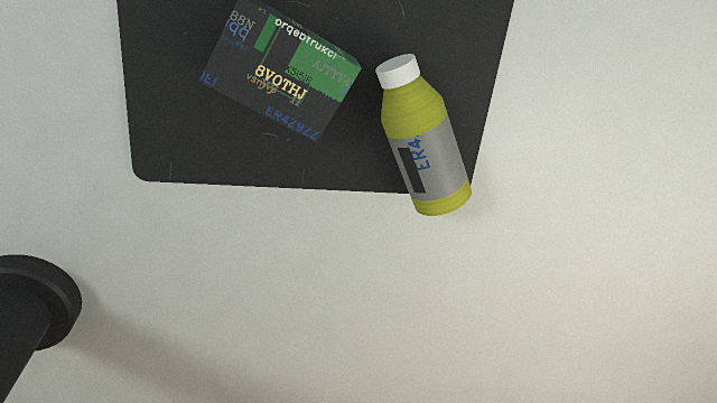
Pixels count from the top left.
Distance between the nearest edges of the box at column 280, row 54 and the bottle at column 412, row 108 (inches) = 0.5
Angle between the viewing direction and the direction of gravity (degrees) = 28
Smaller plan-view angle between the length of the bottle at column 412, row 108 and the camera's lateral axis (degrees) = 68
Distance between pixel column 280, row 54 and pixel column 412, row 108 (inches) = 3.9
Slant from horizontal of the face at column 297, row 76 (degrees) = 0
